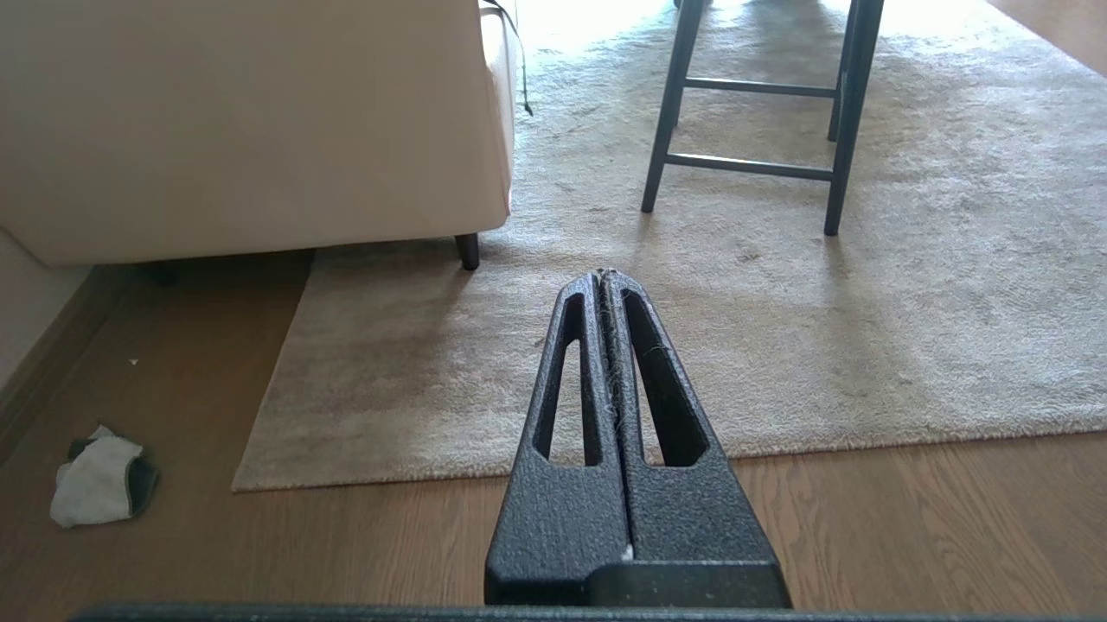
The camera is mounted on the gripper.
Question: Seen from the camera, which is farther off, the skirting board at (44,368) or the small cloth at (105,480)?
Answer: Probably the skirting board.

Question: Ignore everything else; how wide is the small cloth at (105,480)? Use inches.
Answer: Maybe 5.3 inches.

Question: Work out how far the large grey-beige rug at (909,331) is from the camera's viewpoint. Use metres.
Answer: It's 0.930 metres away.

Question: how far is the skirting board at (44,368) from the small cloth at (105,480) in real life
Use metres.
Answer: Close to 0.325 metres.

